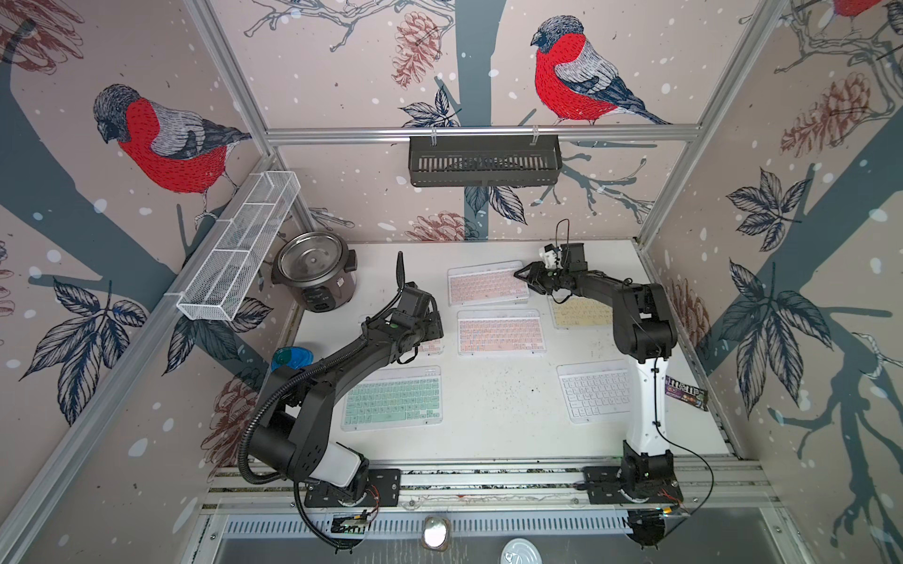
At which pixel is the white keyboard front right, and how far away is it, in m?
(593, 390), 0.883 m
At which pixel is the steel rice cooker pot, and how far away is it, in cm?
(320, 275), 91.7 cm
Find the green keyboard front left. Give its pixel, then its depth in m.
(396, 396), 0.879 m
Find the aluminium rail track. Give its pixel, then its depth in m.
(422, 487), 0.761 m
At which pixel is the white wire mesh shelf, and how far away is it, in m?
(214, 292), 0.709 m
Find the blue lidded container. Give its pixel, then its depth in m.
(295, 356), 0.848 m
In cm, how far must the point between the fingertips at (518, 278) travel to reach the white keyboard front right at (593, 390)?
38.3
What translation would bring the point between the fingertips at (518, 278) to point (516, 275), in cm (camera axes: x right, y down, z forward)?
-1.0, -0.9, -2.8
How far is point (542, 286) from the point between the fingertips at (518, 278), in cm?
10.3
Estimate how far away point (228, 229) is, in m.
0.770
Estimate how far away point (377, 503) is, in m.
0.723
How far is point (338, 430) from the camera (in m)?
0.830
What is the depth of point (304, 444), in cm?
43.1
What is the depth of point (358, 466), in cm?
64.5
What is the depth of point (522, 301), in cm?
106.3
